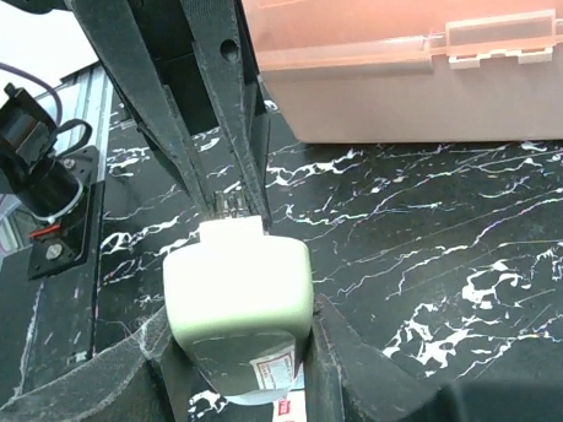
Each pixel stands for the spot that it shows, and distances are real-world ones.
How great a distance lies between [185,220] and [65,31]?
44.3cm

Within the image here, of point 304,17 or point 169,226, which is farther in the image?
point 169,226

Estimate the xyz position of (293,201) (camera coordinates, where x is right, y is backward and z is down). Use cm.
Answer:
(1.1, -50.2, -0.8)

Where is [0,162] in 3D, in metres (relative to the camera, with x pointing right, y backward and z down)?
(-0.273, -0.515, -0.047)

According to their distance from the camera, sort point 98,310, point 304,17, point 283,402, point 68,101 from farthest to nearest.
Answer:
point 68,101, point 98,310, point 304,17, point 283,402

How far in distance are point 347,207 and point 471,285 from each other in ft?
0.43

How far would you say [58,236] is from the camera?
1.921 ft

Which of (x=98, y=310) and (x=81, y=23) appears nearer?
(x=81, y=23)

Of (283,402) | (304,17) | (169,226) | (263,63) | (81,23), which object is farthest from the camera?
(169,226)

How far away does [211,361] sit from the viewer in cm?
12.4

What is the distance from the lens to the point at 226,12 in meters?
0.23

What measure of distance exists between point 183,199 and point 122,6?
1.161ft

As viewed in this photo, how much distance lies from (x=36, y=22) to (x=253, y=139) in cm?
66.8

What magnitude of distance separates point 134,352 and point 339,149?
0.45 m

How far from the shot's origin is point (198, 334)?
0.11 metres

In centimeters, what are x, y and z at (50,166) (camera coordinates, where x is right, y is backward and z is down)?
(-24.8, -57.1, -4.8)

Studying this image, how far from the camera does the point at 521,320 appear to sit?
0.35m

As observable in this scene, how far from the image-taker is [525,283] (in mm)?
371

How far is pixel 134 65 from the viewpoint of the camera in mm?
227

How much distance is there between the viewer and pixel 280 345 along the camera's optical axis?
122 mm

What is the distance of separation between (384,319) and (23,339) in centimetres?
34.8

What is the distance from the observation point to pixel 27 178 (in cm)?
55.0

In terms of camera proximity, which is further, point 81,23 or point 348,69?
point 348,69
